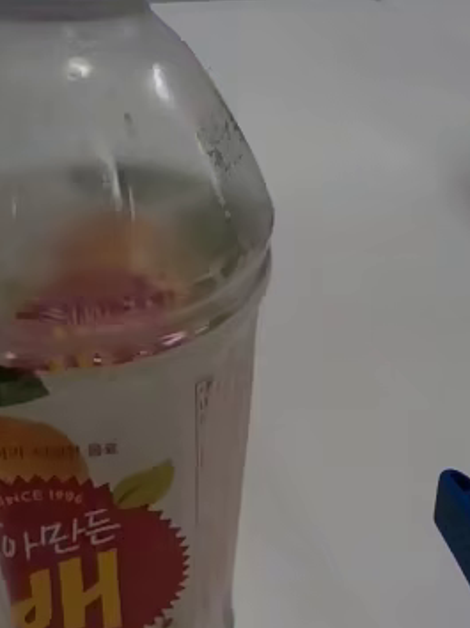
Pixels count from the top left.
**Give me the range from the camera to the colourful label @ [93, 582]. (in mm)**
Depth: 131 millimeters.

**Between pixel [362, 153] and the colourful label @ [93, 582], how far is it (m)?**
That's roughly 0.423 meters.

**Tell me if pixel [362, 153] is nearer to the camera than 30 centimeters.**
No.

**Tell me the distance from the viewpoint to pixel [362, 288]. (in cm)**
Close to 36.7 centimeters.

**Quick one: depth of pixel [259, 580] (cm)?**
Roughly 22.7 centimeters.

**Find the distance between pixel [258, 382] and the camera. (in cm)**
That's 30.4 centimeters.

